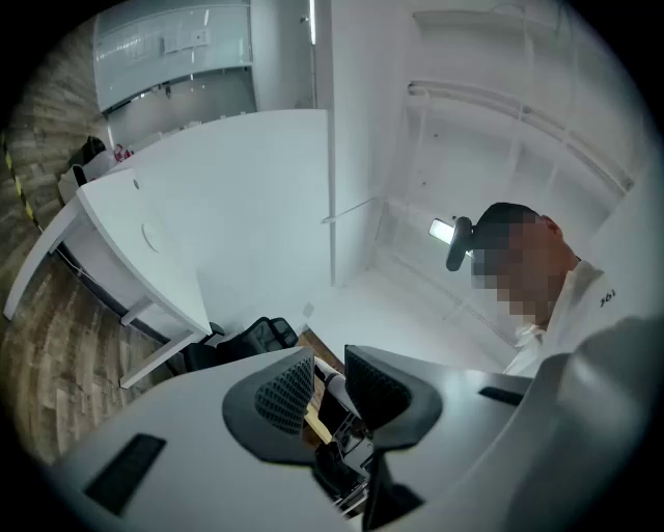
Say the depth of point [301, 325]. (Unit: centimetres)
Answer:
229.6
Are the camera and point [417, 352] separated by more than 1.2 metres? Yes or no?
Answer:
Yes.
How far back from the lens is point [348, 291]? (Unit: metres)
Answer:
2.689
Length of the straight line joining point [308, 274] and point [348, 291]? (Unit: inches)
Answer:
36.1
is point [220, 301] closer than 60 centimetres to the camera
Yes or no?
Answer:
No.
